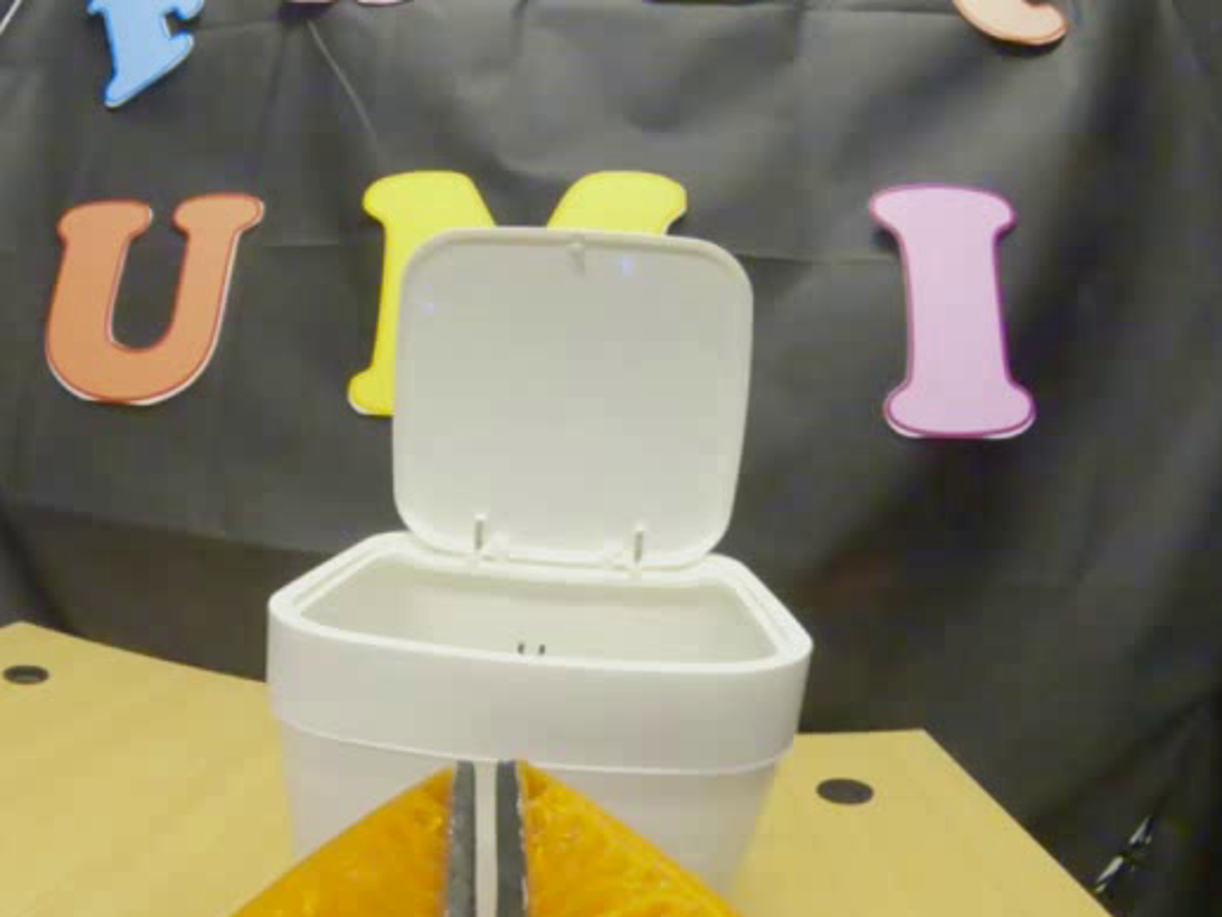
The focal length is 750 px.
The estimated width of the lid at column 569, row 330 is 19.2 cm.
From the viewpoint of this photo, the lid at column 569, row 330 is 40.1 cm away.
